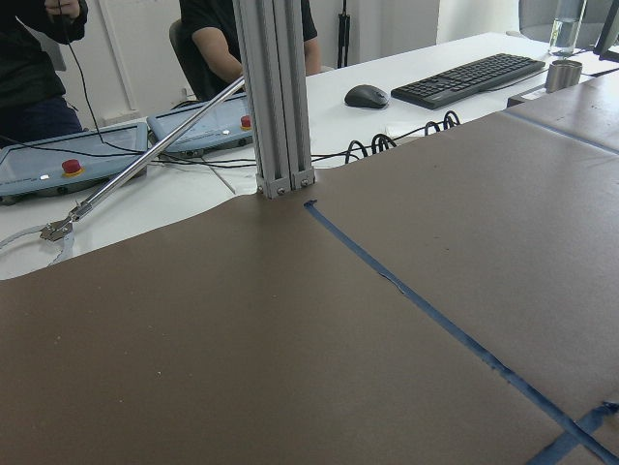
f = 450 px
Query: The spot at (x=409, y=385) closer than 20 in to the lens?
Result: yes
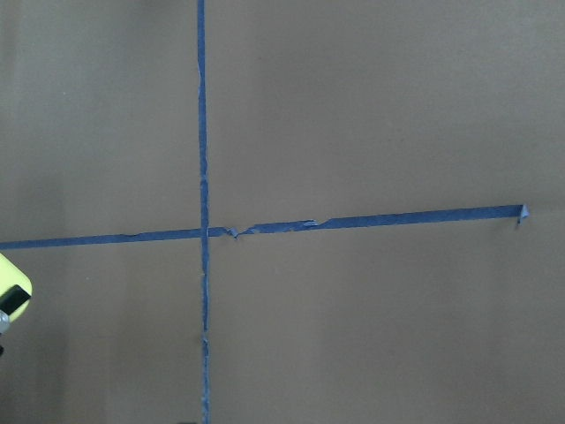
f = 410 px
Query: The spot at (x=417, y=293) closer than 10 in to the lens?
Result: no
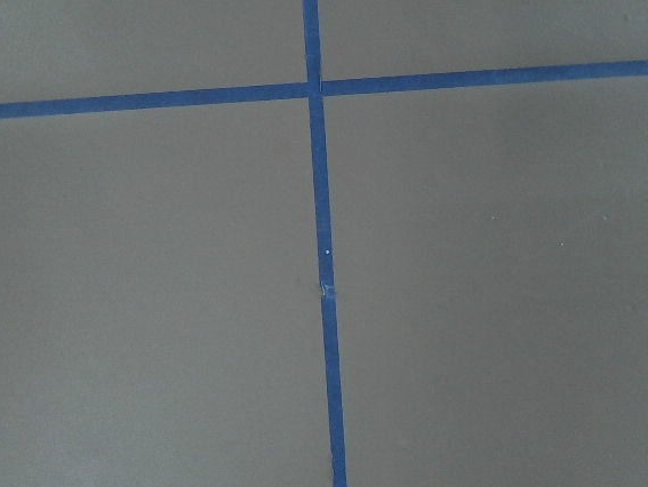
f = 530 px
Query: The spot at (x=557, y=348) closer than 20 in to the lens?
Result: yes
